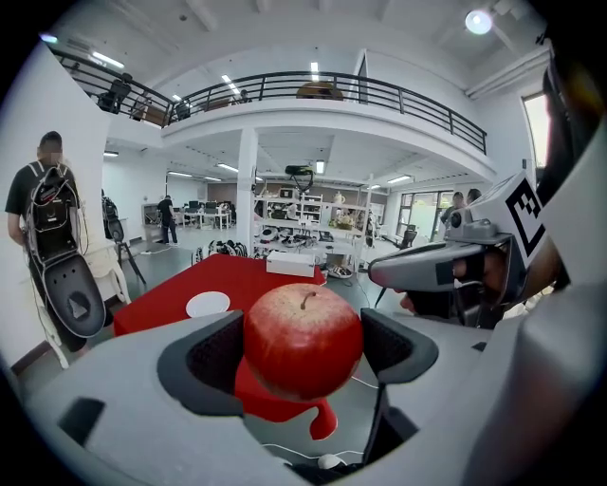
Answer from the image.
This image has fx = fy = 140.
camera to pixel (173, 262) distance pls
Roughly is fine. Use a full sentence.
Relative to the camera, pixel (173, 262) sits at a depth of 213 cm.
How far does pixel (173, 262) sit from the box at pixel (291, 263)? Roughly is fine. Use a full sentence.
From the box at pixel (291, 263) to pixel (173, 262) it is 282 cm.
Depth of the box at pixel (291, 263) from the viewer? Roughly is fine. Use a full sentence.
Measured from the camera, the box at pixel (291, 263) is 71 cm away.
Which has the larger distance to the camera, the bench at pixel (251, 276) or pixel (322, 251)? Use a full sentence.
Between the bench at pixel (251, 276) and pixel (322, 251), the more distant from the lens is pixel (322, 251).
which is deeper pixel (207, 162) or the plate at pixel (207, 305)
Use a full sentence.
Comparing pixel (207, 162) with the plate at pixel (207, 305), the object at greater depth is pixel (207, 162).
